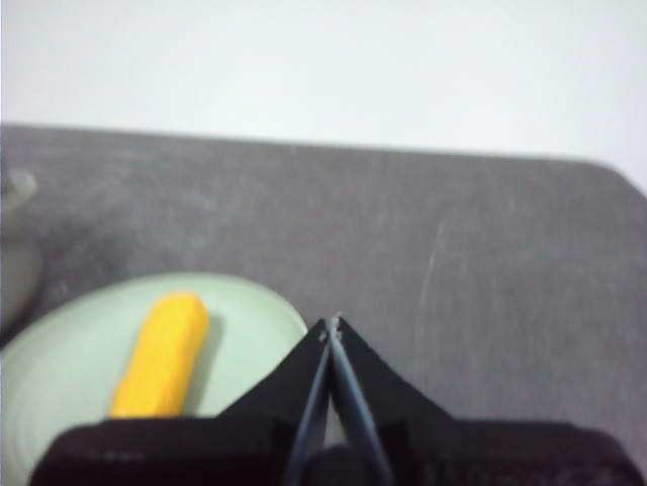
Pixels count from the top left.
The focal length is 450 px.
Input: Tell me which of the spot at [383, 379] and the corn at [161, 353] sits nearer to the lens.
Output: spot at [383, 379]
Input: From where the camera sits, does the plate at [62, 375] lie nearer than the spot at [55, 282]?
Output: Yes
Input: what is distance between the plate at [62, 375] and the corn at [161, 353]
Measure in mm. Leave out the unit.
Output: 84
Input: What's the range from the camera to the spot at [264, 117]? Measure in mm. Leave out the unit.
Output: 791
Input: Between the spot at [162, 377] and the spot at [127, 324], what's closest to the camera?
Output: spot at [162, 377]
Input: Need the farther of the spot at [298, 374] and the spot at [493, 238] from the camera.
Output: spot at [493, 238]
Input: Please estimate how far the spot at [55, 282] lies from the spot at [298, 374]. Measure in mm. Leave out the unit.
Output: 400
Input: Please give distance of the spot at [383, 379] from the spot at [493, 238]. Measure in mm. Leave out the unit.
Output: 442
